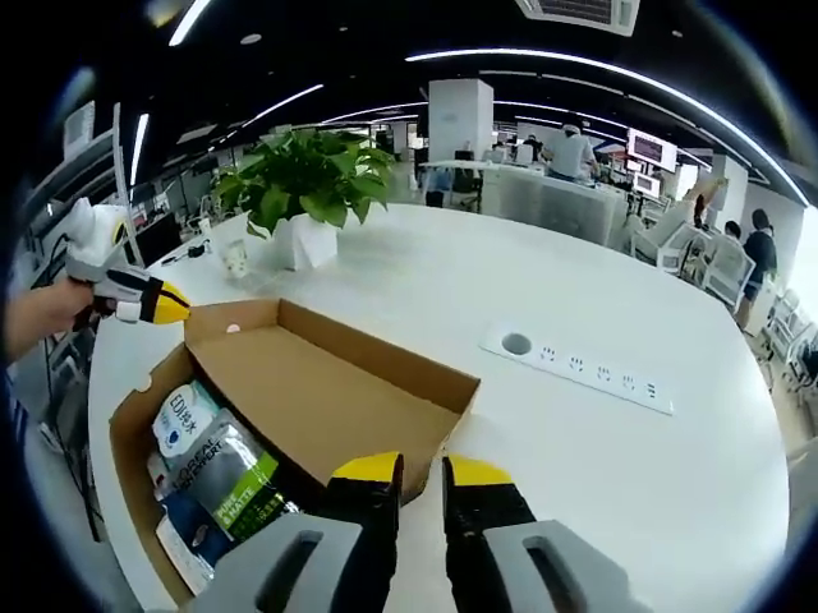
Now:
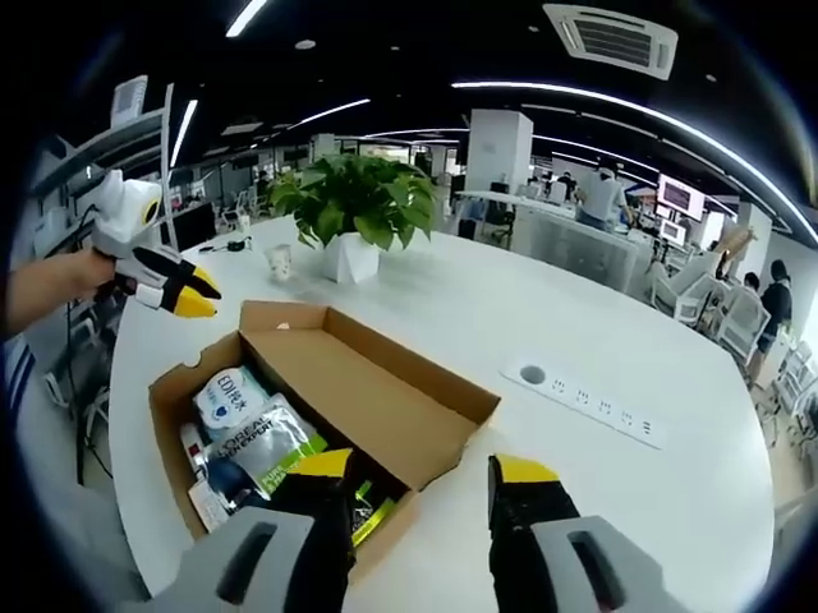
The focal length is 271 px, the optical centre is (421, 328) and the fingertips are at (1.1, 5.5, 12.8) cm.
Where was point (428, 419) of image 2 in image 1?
[400, 414]
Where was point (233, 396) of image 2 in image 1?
[184, 418]
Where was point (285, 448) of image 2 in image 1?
[236, 473]
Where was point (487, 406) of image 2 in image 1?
[466, 391]
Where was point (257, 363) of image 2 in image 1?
[206, 376]
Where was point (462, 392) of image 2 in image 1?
[435, 378]
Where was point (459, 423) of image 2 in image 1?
[435, 414]
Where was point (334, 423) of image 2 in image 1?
[271, 438]
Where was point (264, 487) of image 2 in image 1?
[220, 520]
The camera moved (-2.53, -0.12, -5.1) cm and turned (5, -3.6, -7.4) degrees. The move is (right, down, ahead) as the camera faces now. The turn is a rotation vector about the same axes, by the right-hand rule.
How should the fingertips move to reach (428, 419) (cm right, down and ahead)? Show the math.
Same point in image 1: (400, 414)
Lens distortion: too large to triangulate
Estimated depth ~ 27.4 cm
Right of the camera ~ 0.8 cm
Down from the camera ~ 9.6 cm
Offset = (right, down, depth) - fingertips = (0.8, 9.6, 27.4) - (1.1, 5.5, 12.8) = (-0.3, 4.1, 14.6) cm
Between the fingers? no
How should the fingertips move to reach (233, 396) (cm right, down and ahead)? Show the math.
Same point in image 1: (184, 418)
Lens distortion: too large to triangulate
Estimated depth ~ 23.3 cm
Right of the camera ~ -20.2 cm
Down from the camera ~ 7.4 cm
Offset = (right, down, depth) - fingertips = (-20.2, 7.4, 23.3) - (1.1, 5.5, 12.8) = (-21.3, 1.9, 10.5) cm
Between the fingers? no
